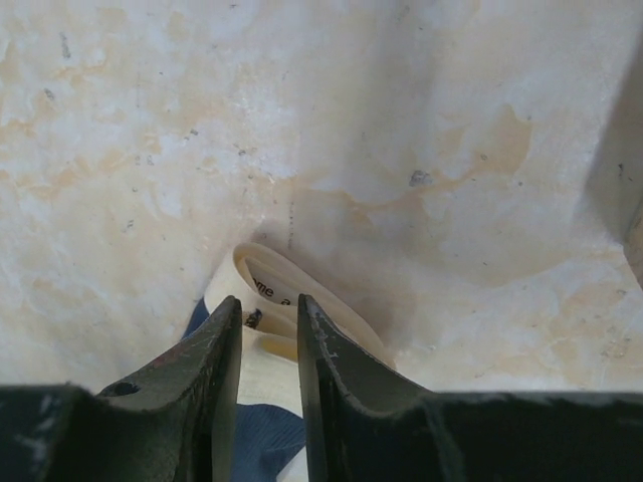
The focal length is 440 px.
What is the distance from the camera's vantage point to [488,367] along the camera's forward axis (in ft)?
0.572

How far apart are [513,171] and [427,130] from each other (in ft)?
0.097

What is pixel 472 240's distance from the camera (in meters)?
0.154

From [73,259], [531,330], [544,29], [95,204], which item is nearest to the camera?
[544,29]

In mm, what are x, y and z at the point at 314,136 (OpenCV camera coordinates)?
(-3, -37, 156)

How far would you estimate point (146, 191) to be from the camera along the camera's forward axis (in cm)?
19.2

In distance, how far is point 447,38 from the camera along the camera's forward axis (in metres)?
0.130

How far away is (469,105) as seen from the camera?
136mm

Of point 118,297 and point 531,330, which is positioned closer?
point 531,330

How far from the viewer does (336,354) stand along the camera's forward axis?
0.093 metres

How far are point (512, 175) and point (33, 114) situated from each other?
208 mm

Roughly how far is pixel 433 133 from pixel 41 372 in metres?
0.317

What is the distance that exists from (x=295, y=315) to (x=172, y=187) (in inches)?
3.14

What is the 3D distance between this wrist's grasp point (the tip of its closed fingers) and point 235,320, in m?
0.022

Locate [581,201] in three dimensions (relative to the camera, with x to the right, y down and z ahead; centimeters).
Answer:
(7.8, -1.2, 13.9)

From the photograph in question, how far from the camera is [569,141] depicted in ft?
0.434

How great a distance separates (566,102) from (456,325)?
0.085 m

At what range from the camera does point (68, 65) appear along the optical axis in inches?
6.94

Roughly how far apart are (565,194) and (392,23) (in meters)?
0.074

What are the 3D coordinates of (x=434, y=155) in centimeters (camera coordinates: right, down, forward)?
(3.6, -2.8, 14.6)

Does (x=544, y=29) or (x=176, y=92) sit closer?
(x=544, y=29)

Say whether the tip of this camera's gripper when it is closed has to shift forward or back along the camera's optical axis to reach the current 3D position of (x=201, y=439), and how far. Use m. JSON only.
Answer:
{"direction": "back", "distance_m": 0.073}

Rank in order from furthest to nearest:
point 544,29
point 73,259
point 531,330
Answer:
1. point 73,259
2. point 531,330
3. point 544,29

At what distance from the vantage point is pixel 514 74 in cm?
12.9

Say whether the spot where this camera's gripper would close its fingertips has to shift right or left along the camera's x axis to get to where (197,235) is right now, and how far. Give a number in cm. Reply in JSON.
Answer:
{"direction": "left", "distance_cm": 3.9}

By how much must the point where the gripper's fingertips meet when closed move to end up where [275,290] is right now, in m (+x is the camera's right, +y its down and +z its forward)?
(-0.001, -0.002, 0.024)

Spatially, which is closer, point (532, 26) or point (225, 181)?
point (532, 26)
